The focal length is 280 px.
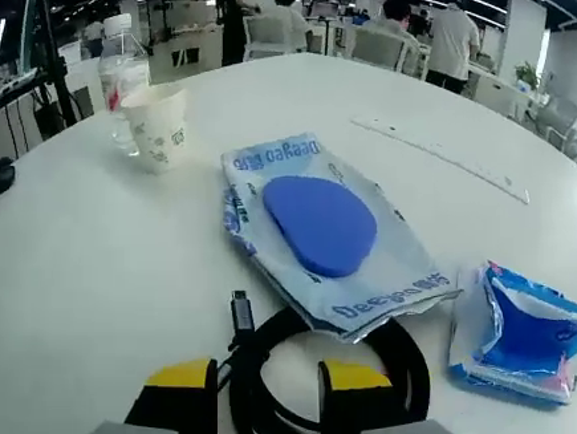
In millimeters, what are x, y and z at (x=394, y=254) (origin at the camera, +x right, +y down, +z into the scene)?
(73, 24, 182)

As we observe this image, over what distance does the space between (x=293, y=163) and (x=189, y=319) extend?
170 millimetres

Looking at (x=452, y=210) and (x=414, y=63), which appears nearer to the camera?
(x=452, y=210)

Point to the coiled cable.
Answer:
[409,370]

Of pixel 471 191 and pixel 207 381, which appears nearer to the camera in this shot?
pixel 207 381

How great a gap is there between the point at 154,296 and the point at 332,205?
5.77 inches

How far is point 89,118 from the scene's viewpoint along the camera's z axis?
0.436m

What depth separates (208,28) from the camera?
340.1cm

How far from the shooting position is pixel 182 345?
0.457 feet

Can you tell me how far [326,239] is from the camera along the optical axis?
19.1 cm

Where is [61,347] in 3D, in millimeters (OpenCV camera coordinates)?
(-148, 82, 123)

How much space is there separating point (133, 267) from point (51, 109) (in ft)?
5.800

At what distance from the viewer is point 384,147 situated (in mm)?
338

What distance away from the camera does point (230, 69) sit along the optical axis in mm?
667

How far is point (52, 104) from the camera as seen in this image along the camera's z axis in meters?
1.125

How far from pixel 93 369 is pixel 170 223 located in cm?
13.0

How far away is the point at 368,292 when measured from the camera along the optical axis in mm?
157

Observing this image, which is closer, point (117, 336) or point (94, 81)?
point (117, 336)
